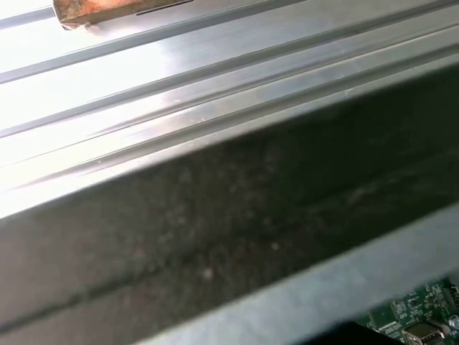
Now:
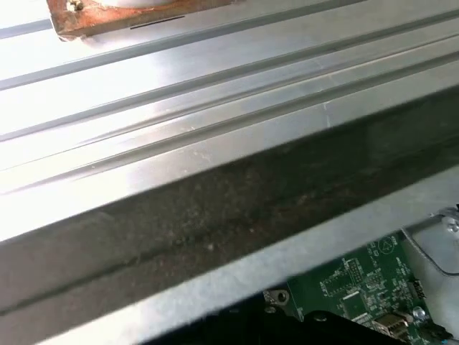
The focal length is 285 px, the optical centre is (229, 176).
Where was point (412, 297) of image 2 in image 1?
[447, 305]
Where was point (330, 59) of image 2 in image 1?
[353, 42]
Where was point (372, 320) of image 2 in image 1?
[402, 329]
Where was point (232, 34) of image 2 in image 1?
[245, 17]
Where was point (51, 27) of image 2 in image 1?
[54, 15]
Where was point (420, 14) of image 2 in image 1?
out of view
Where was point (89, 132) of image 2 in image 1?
[94, 125]
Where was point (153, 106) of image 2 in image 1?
[162, 97]
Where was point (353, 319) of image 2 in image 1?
[380, 328]
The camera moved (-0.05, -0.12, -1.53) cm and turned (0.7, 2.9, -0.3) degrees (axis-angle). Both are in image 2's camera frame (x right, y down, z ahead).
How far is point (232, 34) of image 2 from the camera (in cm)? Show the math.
In image 1: (245, 17)
Lens distortion: small
Corrected for the turn = (245, 17) rotated by (-0.7, -2.9, 0.3) degrees = (231, 22)
Disparity in y = 22 − 34 = -12 px
Pixels from centre = 22 − 176 = -154 px
Depth = (focal length × move down − pixels from centre × move ahead) / disparity = (285 × (-0.12) − (-154) × (-1.53)) / (-12) = (-34.2 − 235.62) / (-12) = -269.82 / (-12) = 22.5 cm
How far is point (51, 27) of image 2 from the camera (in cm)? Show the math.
In image 1: (54, 15)
Lens distortion: small
Corrected for the turn = (54, 15) rotated by (-0.7, -2.9, 0.3) degrees = (36, 13)
Disparity in x = 36 − 51 = -15 px
Pixels from centre = 36 − 229 = -193 px
Depth = (focal length × move right − pixels from centre × move ahead) / disparity = (285 × (-0.05) − (-193) × (-1.53)) / (-15) = (-14.25 − 295.29) / (-15) = -309.54 / (-15) = 20.6 cm
